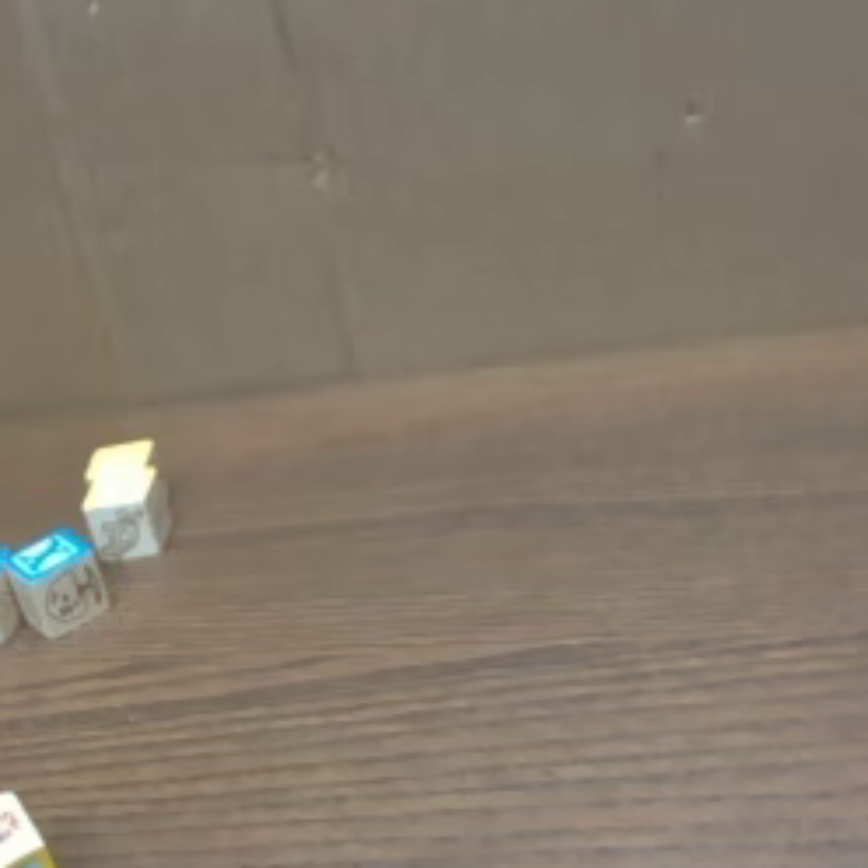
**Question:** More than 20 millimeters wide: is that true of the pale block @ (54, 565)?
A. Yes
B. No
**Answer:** A

